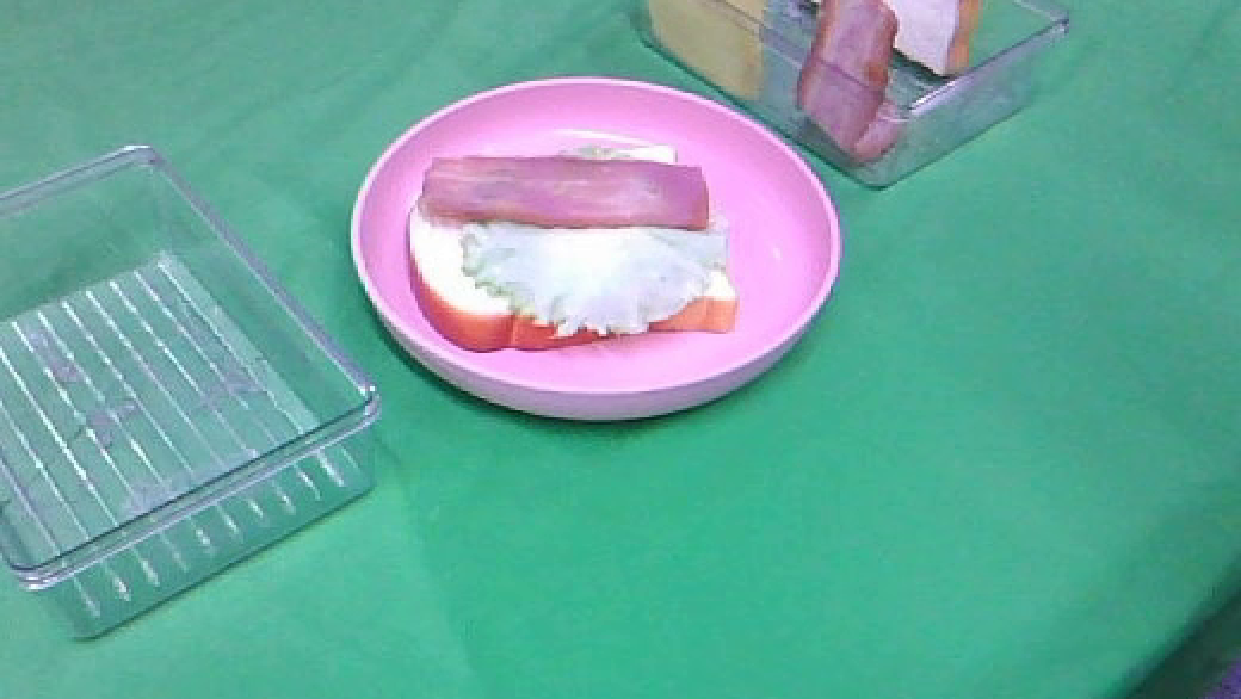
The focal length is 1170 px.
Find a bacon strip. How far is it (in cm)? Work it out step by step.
Position in the image: (533, 192)
Opposite edges: (423, 188), (707, 193)
Span in the image = sqrt((707 - 423)^2 + (193 - 188)^2) = 284 px
Real span: about 12.6 cm
Depth = focal length * real span / span in the image = 1170 * 12.6 / 284 = 51.9 cm
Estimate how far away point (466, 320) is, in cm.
49.0
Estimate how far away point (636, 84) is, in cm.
57.0
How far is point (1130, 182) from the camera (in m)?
0.59
